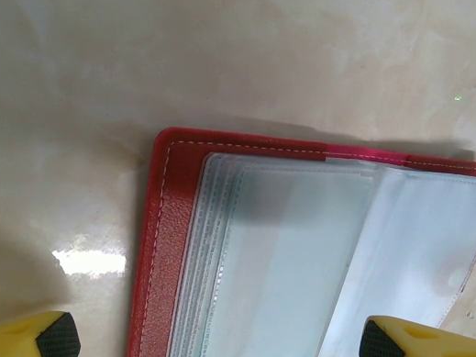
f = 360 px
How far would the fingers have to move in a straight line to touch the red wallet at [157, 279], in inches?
0.9 inches

